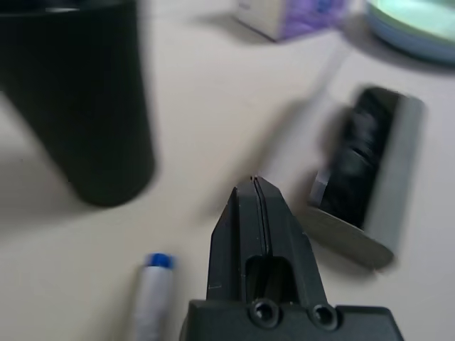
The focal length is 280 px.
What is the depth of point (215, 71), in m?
0.295
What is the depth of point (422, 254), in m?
0.170
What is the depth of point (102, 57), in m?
0.101
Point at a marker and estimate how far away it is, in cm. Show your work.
Position in the image: (155, 285)
Edges: (137, 295), (169, 300)
Size in the image = sqrt((169 - 137)^2 + (300 - 295)^2) = 32 px
Actual size: about 1.6 cm
Depth = focal length * actual size / size in the image = 280 * 1.6 / 32 = 14.0 cm
